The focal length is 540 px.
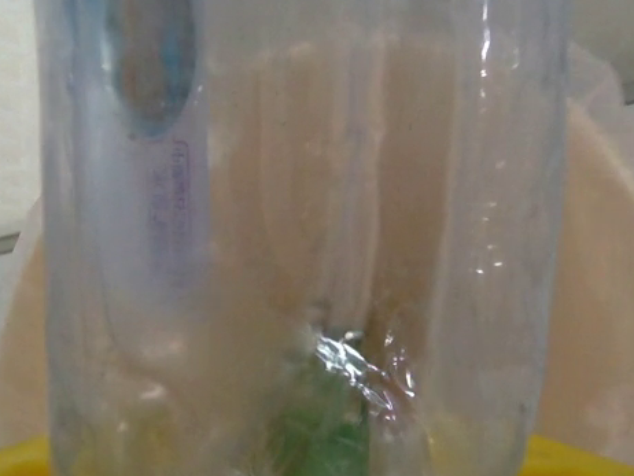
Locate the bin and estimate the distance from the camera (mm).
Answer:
(620,292), 198 mm

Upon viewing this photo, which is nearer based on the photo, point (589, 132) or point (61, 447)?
point (61, 447)

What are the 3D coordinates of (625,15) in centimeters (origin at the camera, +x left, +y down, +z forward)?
(-27.9, -20.1, 49.1)

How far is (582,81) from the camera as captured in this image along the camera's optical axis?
0.205m

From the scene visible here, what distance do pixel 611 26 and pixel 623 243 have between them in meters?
0.400

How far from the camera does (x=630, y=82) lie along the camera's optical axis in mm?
555

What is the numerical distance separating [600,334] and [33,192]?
64.9cm

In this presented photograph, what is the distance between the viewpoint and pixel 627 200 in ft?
0.610

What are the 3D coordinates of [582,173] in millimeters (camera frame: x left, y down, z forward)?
(-102, -25, 210)

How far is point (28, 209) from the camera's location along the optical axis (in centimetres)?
68.9

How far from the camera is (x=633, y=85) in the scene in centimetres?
55.2

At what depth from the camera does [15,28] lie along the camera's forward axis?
1.479 ft

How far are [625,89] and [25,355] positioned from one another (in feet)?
1.912

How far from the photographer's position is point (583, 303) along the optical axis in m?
0.233

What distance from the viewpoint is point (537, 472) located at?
72mm

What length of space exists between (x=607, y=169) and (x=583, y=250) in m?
0.046
